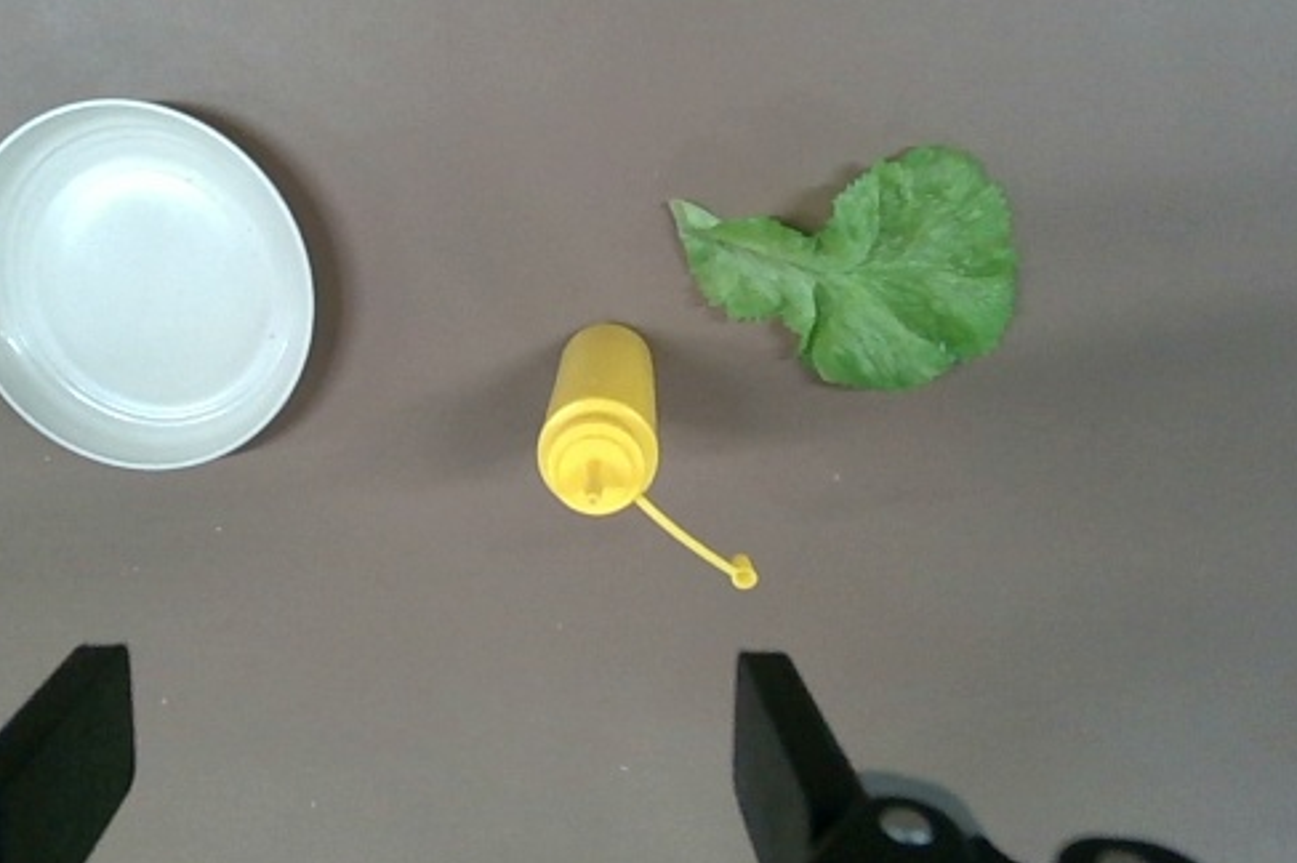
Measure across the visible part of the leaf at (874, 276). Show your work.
Physical size ≈ 13.9 cm
Endpoints: (726, 309), (1012, 246)
Apparent size = sqrt((1012 - 726)^2 + (309 - 246)^2) = 293 px
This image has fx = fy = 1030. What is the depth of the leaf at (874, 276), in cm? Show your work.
Distance from the camera = focal length * physical size / apparent size = 1030 * 13.9 / 293 = 48.9 cm
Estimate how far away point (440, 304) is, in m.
0.54
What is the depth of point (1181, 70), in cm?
47.1
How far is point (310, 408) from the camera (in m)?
0.56
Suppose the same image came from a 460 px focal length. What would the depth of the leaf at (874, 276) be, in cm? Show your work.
Distance from the camera = focal length * physical size / apparent size = 460 * 13.9 / 293 = 21.8 cm
